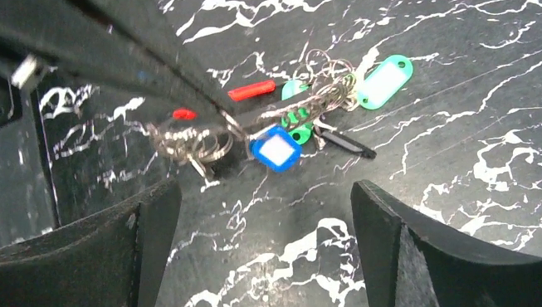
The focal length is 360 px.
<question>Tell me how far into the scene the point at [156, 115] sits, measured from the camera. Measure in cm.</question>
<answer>30.2 cm</answer>
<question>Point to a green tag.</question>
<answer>[383, 82]</answer>
